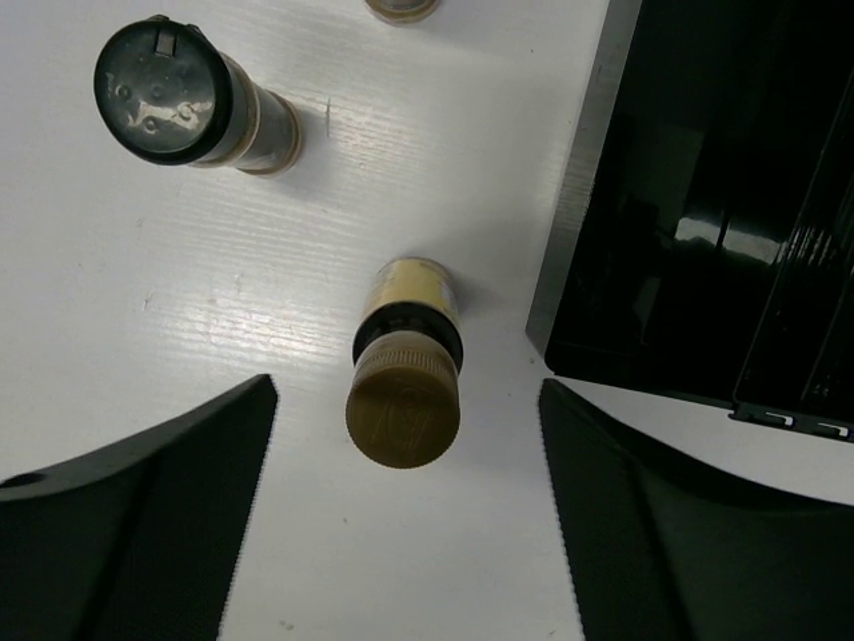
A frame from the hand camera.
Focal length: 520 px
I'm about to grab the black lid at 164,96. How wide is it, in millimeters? 40mm
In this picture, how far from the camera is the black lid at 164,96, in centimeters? 15.1cm
